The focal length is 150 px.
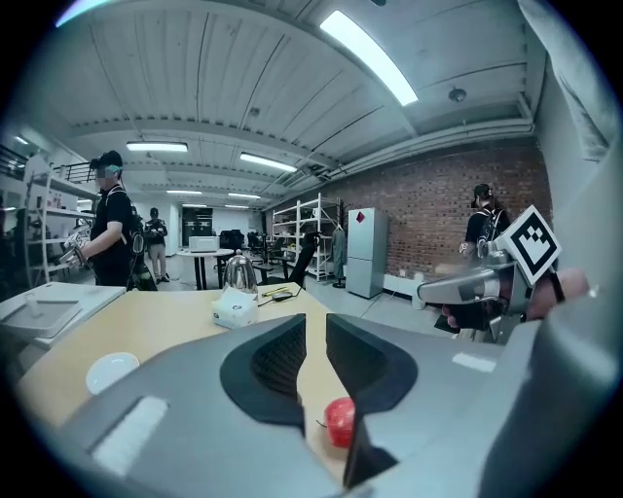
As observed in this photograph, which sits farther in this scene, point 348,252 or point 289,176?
point 289,176

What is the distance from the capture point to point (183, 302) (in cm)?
50.3

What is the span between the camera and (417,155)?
1.992 m

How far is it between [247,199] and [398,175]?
477.0 cm

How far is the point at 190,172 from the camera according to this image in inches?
115.11

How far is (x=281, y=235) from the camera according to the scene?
4707 millimetres

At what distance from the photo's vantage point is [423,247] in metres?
2.032

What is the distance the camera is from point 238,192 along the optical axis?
15.501ft

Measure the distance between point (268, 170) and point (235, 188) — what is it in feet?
5.773

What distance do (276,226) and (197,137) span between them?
3513 millimetres

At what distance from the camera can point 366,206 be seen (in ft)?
9.545

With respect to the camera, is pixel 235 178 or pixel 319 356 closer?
pixel 319 356

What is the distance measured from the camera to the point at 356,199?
310.5cm

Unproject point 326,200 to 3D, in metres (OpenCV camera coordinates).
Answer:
(0.277, -1.037, 3.281)

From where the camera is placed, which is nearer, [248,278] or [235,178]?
[248,278]

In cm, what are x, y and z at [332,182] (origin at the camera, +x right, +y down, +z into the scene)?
(47.3, -168.5, 369.2)

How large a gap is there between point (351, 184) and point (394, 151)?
1.278 m
